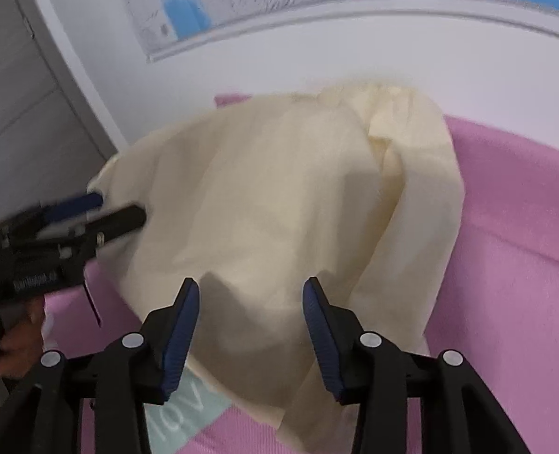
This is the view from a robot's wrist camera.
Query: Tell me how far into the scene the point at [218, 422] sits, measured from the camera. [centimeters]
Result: 14.5 centimeters or so.
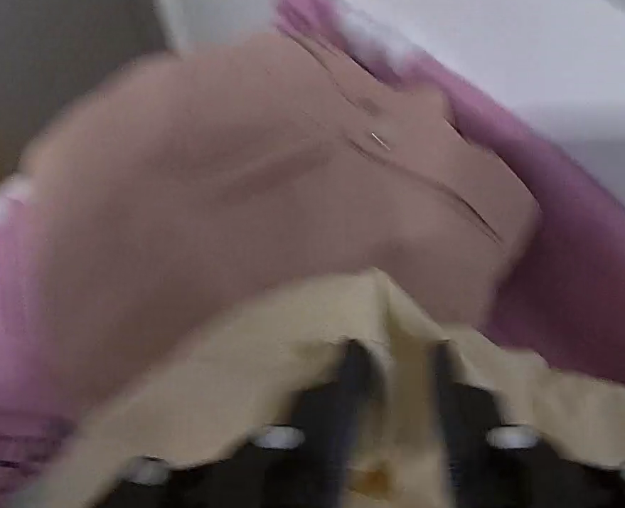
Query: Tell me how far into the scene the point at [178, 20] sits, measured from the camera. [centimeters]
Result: 110.8 centimeters or so.
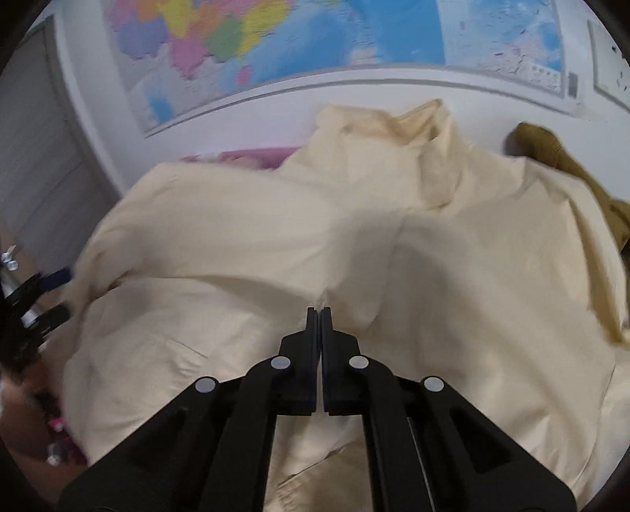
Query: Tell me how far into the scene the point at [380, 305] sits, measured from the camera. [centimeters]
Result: 18.8 centimeters or so.
